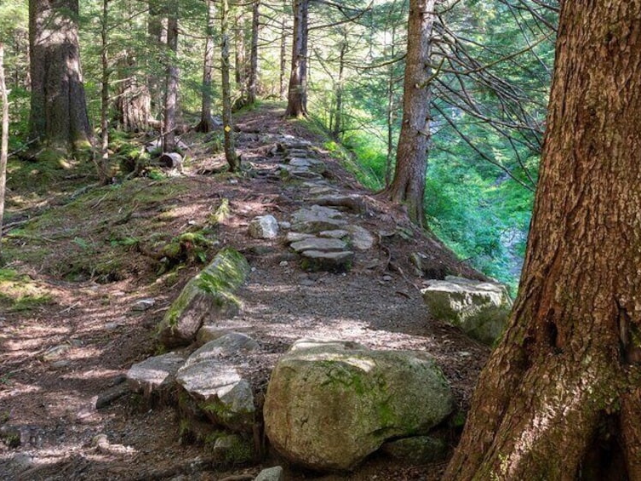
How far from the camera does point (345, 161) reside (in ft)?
39.6

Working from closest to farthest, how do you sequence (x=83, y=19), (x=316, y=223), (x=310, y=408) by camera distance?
(x=310, y=408), (x=316, y=223), (x=83, y=19)

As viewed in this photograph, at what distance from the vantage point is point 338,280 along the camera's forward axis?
5781mm

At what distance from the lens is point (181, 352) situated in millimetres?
4397

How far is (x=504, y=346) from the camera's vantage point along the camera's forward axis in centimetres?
226

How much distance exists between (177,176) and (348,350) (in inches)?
302

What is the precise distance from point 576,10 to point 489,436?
6.37ft

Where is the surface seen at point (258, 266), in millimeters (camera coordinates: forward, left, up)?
(6110, 787, -324)

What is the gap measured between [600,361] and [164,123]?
11018mm

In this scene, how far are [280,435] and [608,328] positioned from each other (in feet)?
5.87

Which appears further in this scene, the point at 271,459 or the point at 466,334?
the point at 466,334

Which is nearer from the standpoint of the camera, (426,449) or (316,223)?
(426,449)

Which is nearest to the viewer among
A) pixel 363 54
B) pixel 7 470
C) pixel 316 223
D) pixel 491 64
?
pixel 7 470

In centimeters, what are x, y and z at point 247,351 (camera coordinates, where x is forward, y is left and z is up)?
(384, 58, -88)

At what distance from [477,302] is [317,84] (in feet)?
52.6

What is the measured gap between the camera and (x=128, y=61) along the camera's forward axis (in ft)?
41.3

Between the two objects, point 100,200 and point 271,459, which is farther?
point 100,200

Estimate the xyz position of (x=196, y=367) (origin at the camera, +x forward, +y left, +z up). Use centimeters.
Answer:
(369, 95, -97)

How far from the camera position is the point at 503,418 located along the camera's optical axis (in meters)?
2.12

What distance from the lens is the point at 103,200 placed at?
929 centimetres

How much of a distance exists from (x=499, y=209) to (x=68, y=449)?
15.0 metres

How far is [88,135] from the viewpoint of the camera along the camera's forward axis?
12.4 m

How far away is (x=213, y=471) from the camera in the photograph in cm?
296
